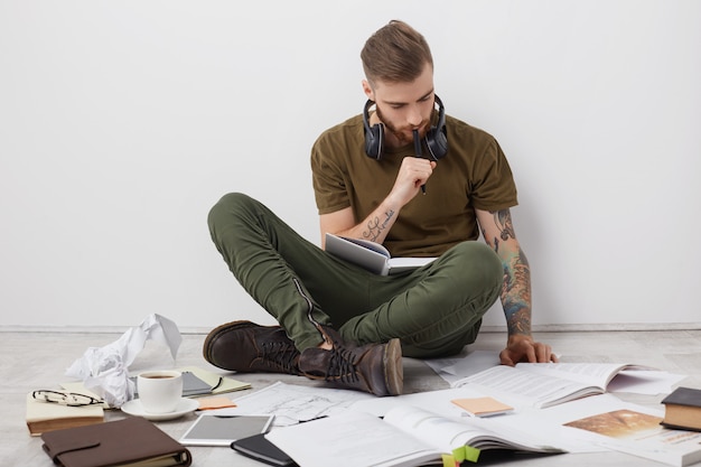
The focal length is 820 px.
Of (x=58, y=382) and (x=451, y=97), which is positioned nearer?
(x=58, y=382)

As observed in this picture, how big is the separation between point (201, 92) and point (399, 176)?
0.91 m

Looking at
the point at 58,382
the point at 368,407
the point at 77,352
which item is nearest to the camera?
the point at 368,407

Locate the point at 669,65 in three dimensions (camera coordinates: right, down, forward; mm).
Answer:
(1017, -536, 2633)

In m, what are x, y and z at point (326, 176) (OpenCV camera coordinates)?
(-0.07, -0.17, 2.44)

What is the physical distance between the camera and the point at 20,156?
9.41ft

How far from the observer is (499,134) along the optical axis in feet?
8.82

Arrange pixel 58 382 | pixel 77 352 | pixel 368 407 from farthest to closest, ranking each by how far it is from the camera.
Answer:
pixel 77 352
pixel 58 382
pixel 368 407

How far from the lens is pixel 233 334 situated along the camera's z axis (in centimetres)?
214

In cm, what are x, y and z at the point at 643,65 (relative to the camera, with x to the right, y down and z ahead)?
(94, -54, 264)

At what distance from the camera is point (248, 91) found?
2760 mm

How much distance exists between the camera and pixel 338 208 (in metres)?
2.42

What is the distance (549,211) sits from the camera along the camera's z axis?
269 centimetres

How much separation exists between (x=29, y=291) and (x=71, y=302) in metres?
0.16

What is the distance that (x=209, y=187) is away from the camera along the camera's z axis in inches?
110

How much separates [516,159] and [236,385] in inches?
48.7

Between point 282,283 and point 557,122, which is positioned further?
point 557,122

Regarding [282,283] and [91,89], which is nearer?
[282,283]

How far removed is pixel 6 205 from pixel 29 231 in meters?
0.12

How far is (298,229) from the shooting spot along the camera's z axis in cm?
278

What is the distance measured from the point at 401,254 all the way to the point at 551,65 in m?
0.82

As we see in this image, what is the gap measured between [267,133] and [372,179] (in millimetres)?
538

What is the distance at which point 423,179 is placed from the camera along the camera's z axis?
2.18 meters
